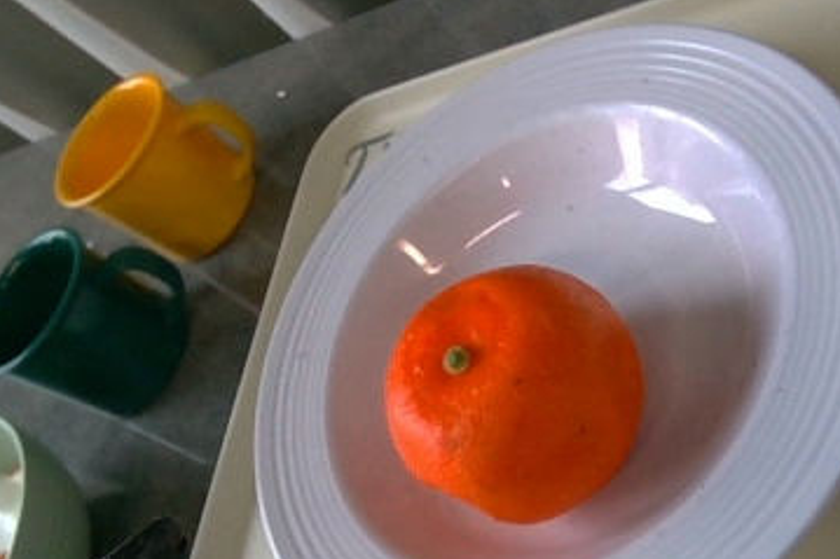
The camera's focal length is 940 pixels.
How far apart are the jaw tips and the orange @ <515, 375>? The gap is 5.6 in.
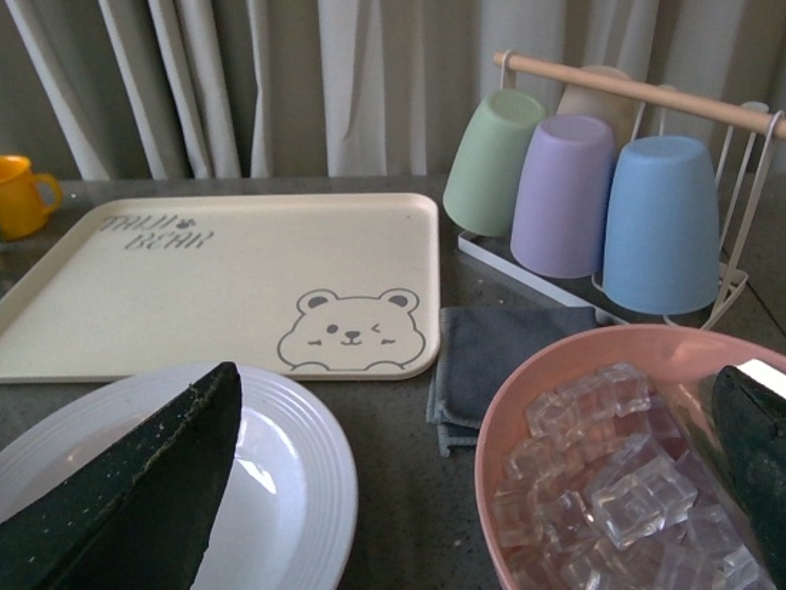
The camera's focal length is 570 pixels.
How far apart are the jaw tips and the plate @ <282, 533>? The gap is 10.2 in.
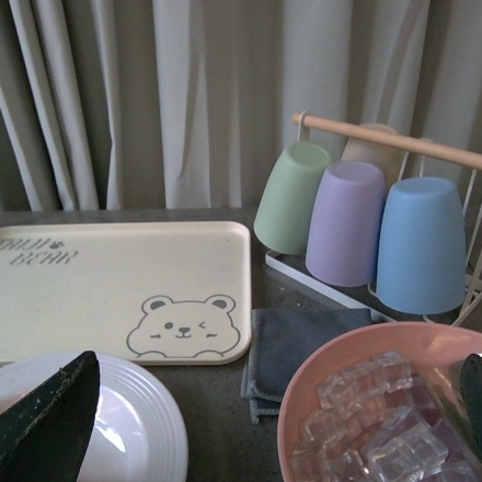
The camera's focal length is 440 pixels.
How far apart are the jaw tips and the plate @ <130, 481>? The gap is 10.2 in.
